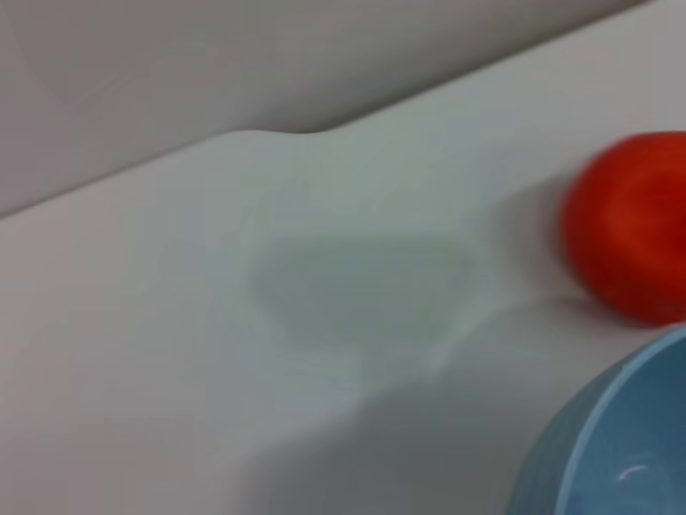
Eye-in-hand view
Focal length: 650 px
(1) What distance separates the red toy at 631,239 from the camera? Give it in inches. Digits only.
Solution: 10.2
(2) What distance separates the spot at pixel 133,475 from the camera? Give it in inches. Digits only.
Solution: 11.0
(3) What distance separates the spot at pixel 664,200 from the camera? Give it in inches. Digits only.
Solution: 10.4
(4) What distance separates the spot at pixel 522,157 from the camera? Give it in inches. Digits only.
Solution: 13.0
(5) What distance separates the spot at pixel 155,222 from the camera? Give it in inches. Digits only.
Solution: 12.9
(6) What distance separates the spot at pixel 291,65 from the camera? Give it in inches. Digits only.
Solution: 13.0
